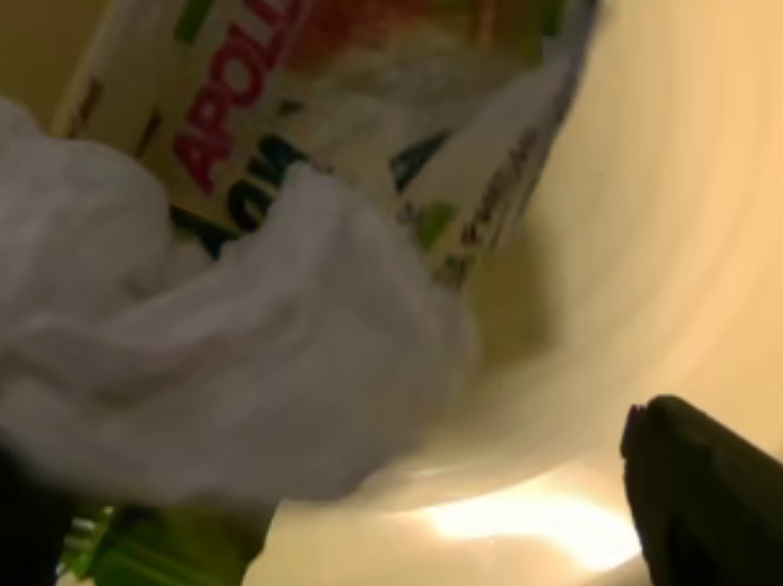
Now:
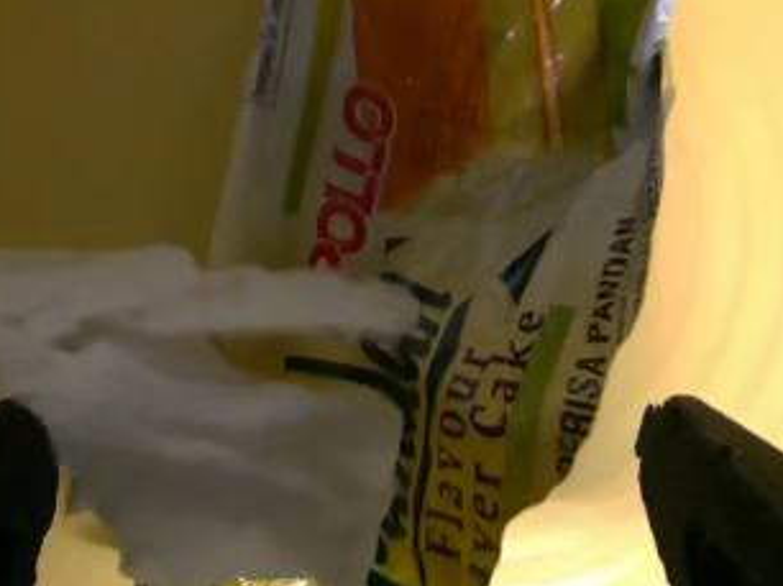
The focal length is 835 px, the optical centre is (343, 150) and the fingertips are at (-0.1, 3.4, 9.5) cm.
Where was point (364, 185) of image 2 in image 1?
[272, 36]
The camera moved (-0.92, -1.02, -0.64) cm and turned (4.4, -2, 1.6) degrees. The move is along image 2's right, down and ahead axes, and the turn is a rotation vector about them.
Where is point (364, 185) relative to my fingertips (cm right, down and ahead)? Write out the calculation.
Same point in image 1: (272, 36)
Lens distortion: small
Without the rotation = (272, 36) rotated by (-4.4, 2, -1.6) degrees = (299, 103)
Shift in y = 103 − 185 = -82 px
Pixels from centre = 103 − 150 = -47 px
Depth = (focal length × move down − pixels from centre × move ahead) / shift = (835 × (-1.02) − (-47) × (-0.64)) / (-82) = (-851.7 − 30.08) / (-82) = -881.78 / (-82) = 10.8 cm
Right of the camera = (x − centre x) × depth / focal length = (364 − 343) × 10.8 / 835 = 0.3 cm
Down from the camera = (y − centre y) × depth / focal length = (185 − 150) × 10.8 / 835 = 0.5 cm
Offset = (right, down, depth) − fingertips = (0.3, 0.5, 10.8) − (-0.1, 3.4, 9.5) = (0.4, -2.9, 1.3) cm
Is that point where the fingertips would close? no
